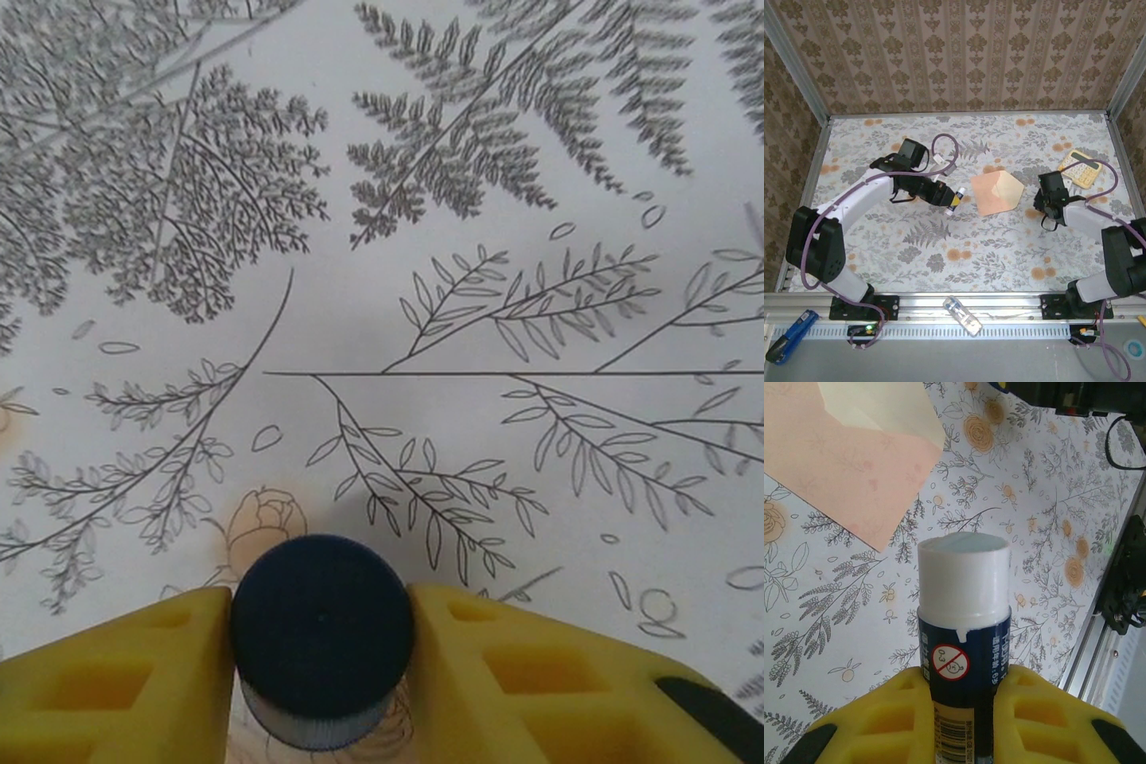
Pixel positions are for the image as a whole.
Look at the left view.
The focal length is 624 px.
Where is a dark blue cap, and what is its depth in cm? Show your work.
Pixel: (322, 637)
Opposite edges: (323, 535), (323, 721)
Span in pixels = 721 - 535 = 186 px
Actual span ≈ 2.4 cm
Distance from the camera = focal length * actual span / span in pixels = 624 * 2.4 / 186 = 8.1 cm
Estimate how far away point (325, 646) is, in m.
0.08
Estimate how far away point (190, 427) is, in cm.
13.0
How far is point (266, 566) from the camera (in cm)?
8.7
